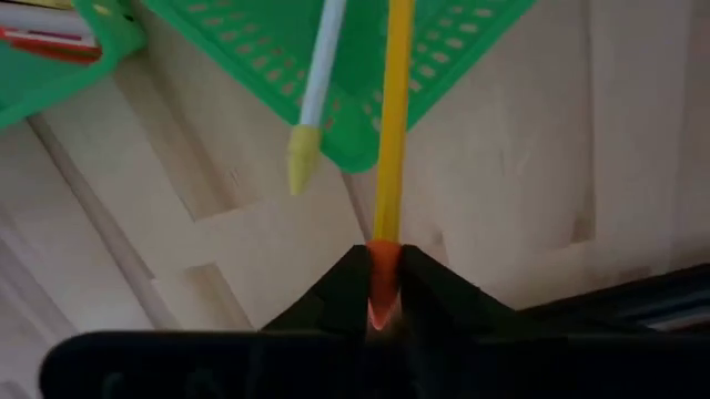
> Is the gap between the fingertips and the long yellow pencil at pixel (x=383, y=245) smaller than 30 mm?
Yes.
